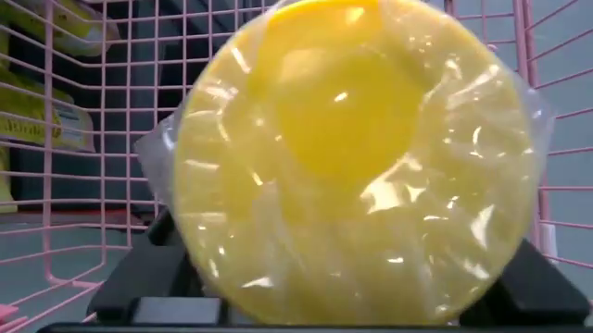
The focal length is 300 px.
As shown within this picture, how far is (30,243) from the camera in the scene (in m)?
0.418

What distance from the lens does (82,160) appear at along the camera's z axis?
1.259 feet

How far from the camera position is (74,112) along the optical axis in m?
0.379

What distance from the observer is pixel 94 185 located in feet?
1.246

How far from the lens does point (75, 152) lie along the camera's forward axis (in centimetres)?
37.3

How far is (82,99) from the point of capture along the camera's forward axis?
0.400 meters

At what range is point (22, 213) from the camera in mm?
379
